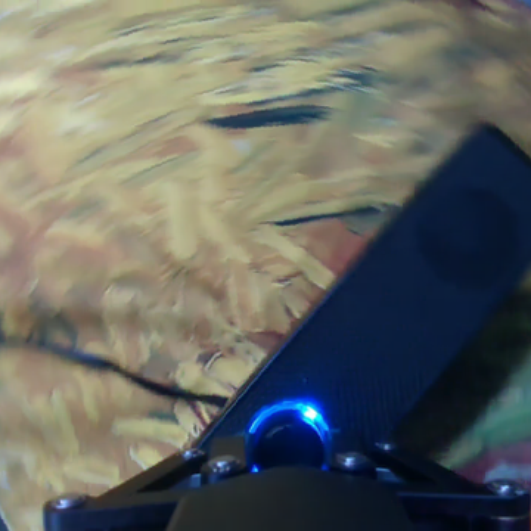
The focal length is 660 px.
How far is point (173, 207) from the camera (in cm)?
32.5
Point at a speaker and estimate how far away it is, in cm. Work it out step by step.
Location: (406, 309)
Edges: (339, 279), (443, 371)
Span in pixels = √((443 - 339)² + (371 - 279)²) = 139 px
True span ≈ 5.7 cm
Distance from the camera = focal length · true span / span in pixels = 660 · 5.7 / 139 = 27.1 cm
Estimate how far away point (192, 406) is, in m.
0.316
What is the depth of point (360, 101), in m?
0.336
